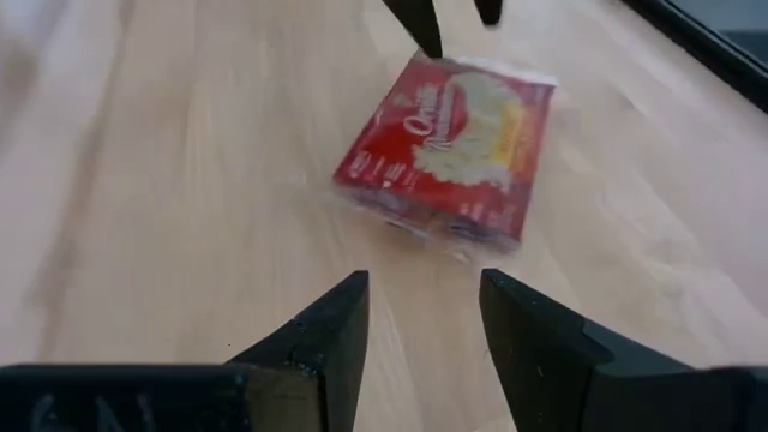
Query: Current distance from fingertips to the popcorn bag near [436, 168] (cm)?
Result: 11.8 centimeters.
